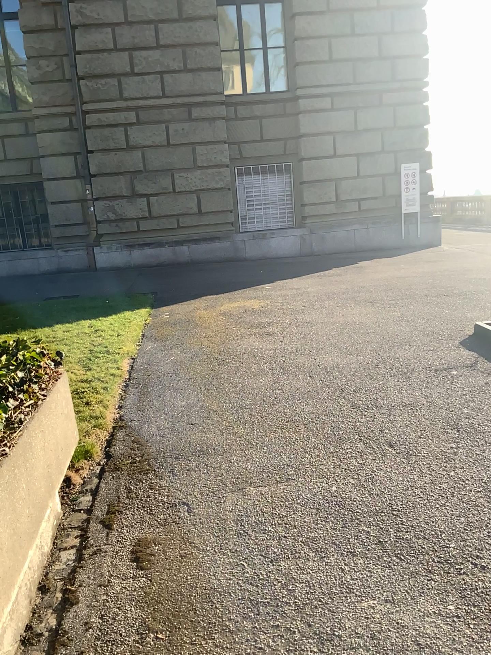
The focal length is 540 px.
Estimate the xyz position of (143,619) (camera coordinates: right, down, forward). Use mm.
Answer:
(-367, 1082, 1969)

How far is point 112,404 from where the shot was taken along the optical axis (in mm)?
3855

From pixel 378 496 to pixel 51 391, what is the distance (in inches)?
64.3

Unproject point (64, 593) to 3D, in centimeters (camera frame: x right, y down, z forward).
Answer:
(-71, 107, 213)

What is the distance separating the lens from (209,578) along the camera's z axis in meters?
2.14

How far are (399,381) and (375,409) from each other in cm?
51

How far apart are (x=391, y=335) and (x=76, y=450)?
2.99 m

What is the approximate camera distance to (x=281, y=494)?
2.67 m

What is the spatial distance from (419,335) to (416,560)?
9.85 ft

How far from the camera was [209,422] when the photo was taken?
3533 mm

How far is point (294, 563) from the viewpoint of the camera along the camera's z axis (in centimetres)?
219

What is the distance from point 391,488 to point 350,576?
2.10ft

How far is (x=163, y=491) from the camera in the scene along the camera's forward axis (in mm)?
2775

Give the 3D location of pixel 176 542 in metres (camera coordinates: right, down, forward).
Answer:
(-0.30, 0.97, 2.37)

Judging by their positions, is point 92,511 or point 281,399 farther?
point 281,399

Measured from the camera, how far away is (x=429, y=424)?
127 inches

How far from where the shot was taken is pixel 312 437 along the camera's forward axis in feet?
10.6

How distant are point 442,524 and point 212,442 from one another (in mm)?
1397

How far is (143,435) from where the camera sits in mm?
3418
